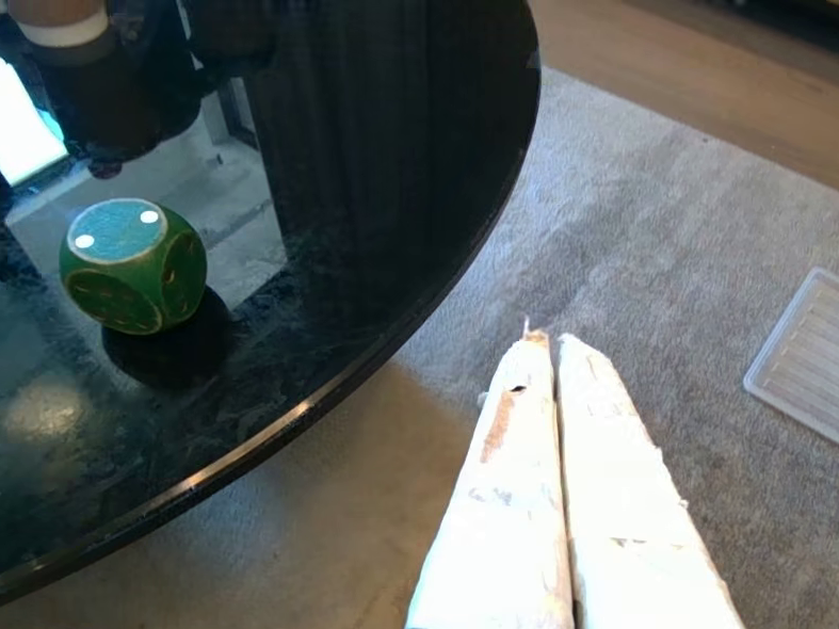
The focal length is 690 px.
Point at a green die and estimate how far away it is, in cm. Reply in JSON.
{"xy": [131, 254], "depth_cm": 32.2}
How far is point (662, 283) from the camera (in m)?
1.01
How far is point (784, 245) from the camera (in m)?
1.07
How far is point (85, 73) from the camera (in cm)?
49.1
